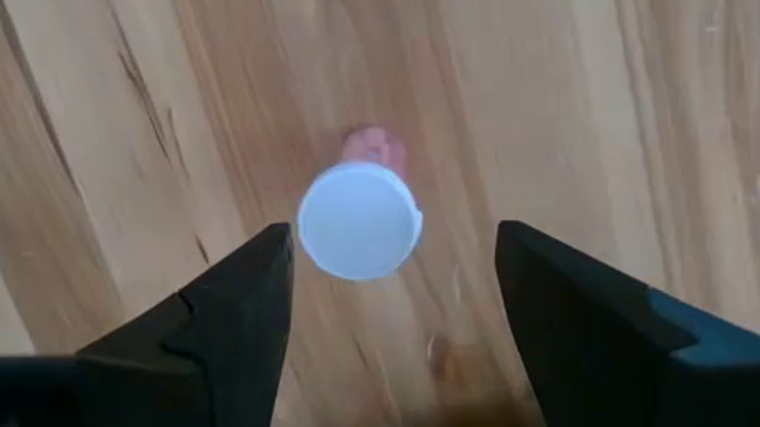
TCP move to the upright pink bottle at (360,221) (L/R, U/D, F/B)	9 mm left, 0 mm up and 9 mm forward
